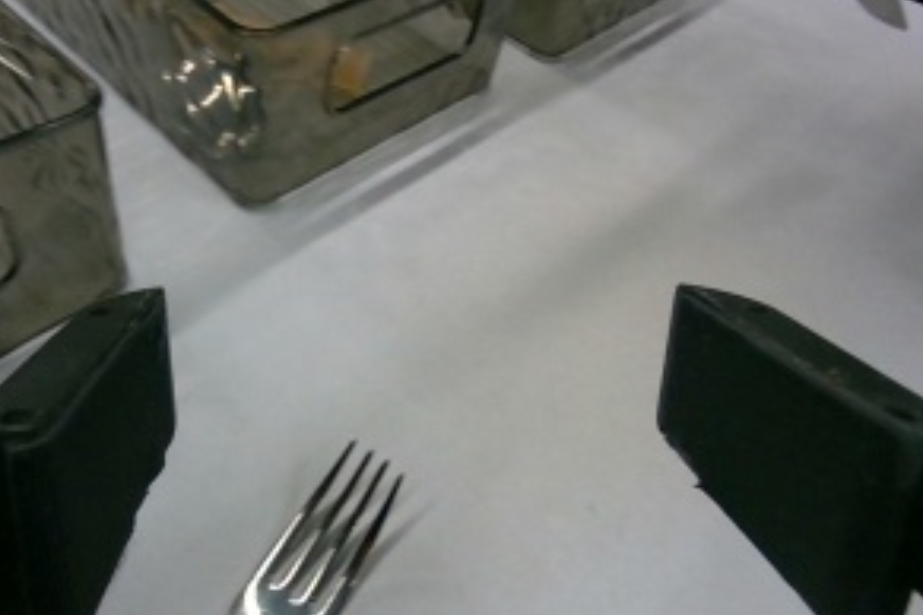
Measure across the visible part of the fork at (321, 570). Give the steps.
Actual size ≈ 2.4 cm
Edge pixels: (278, 542), (352, 591)
Size in pixels = sqrt((352 - 278)^2 + (591 - 542)^2) = 89 px
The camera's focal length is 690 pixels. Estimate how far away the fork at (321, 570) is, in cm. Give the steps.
Depth = focal length * actual size / size in pixels = 690 * 2.4 / 89 = 18.6 cm
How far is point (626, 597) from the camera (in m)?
0.189
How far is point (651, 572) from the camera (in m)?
0.194
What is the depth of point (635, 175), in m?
0.306
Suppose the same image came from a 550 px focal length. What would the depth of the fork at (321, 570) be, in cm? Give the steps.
Depth = focal length * actual size / size in pixels = 550 * 2.4 / 89 = 14.8 cm
